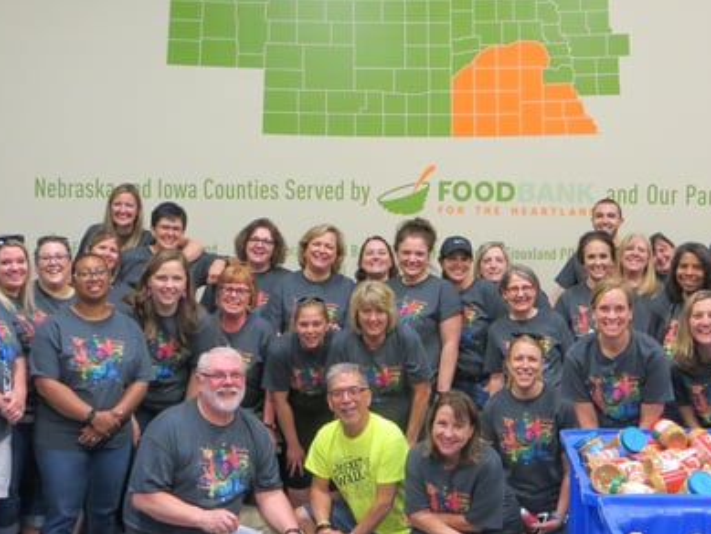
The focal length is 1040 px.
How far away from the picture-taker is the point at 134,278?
517 centimetres

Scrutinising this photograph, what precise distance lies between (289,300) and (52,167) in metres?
2.44

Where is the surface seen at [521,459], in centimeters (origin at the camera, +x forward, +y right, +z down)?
(413, 67, 78)

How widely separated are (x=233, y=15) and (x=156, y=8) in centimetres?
48

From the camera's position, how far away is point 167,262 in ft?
14.4

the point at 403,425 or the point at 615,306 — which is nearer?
the point at 615,306

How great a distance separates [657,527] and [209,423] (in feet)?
6.39

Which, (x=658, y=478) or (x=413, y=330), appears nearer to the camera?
(x=658, y=478)

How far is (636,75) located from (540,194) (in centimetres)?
94

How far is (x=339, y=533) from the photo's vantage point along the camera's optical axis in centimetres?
406

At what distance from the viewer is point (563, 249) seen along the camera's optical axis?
6392 millimetres

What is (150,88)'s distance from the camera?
6551 millimetres

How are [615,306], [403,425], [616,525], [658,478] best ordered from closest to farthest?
1. [616,525]
2. [658,478]
3. [615,306]
4. [403,425]

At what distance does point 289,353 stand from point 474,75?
2623 millimetres

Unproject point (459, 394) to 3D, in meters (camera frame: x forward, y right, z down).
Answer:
(3.85, 0.39, 0.48)

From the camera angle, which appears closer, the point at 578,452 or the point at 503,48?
the point at 578,452

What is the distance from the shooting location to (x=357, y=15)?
647 cm

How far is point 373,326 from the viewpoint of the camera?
436 cm

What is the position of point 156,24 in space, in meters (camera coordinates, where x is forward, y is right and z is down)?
(6.55, -1.23, -1.50)

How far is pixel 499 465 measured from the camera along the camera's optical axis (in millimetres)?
3872

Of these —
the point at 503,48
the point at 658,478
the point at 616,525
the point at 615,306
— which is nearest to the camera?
the point at 616,525

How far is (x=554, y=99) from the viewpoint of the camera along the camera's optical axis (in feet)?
20.9

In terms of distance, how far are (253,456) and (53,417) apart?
0.87m
